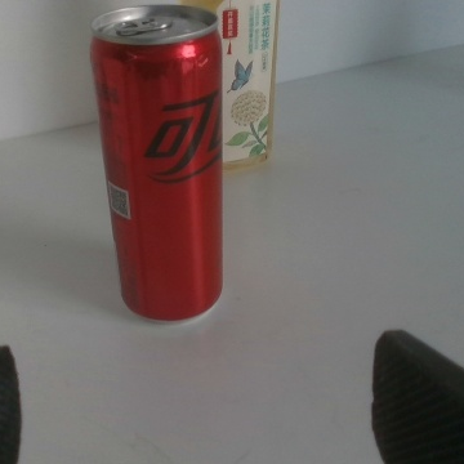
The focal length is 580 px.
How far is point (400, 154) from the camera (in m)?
0.463
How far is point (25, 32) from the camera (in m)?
0.471
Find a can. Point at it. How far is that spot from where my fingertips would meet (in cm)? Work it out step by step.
Where the fingertips would meet: pixel (199, 383), depth ≈ 11.9 cm
Can: pixel (165, 160), depth ≈ 24.9 cm
Ahead = object depth - fingertip depth = 24.9 - 11.9 = 13.0 cm
Right of the fingertips ≈ -1.0 cm
Down from the fingertips ≈ -6.2 cm
Straight-line distance = sqrt(ahead^2 + right^2 + down^2) = sqrt(13.0^2 + (-1.0)^2 + (-6.2)^2) = 14.4 cm
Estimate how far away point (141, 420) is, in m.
0.256
